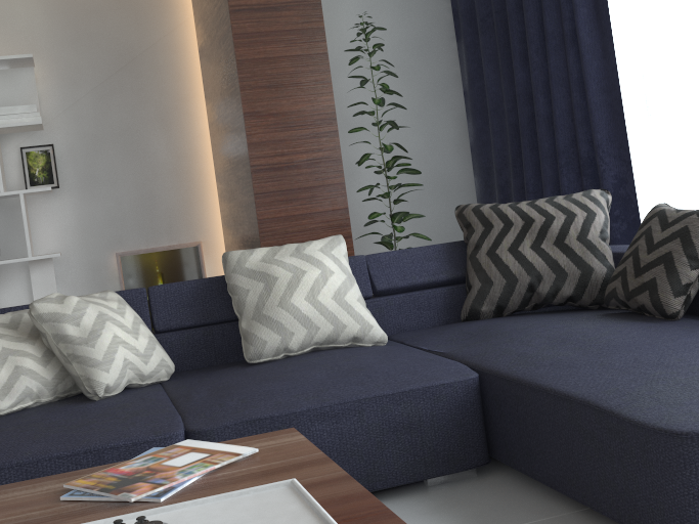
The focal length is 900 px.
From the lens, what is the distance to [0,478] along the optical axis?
7.09 ft

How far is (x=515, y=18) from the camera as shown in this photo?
488cm

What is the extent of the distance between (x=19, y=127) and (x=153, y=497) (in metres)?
3.69

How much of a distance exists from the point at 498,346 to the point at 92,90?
331 cm

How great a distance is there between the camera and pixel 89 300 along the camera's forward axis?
2907 millimetres

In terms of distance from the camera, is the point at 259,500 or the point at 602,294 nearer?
the point at 259,500

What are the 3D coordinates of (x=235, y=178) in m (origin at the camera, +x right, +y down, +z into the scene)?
(-0.58, -0.43, 4.62)

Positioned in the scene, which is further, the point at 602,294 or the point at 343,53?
the point at 343,53

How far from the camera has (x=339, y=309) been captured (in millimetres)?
3074

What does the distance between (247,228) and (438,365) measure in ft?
6.77

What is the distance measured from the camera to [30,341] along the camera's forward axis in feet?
9.15

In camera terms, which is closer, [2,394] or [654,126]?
[2,394]

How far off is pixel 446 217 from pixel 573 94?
1.39 metres

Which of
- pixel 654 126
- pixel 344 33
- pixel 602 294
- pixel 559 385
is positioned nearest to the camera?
pixel 559 385

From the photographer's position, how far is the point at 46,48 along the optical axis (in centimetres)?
504

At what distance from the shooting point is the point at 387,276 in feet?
11.3

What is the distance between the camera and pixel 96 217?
203 inches

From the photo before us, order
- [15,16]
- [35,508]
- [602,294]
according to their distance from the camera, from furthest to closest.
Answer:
[15,16]
[602,294]
[35,508]

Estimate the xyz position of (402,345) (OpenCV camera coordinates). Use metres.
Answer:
(0.18, 0.28, 3.10)

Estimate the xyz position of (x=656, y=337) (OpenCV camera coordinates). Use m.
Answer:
(0.84, 0.20, 2.52)

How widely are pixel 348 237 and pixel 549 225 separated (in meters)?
1.28

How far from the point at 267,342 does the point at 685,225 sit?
138 cm

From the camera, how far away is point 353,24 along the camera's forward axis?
17.9 feet
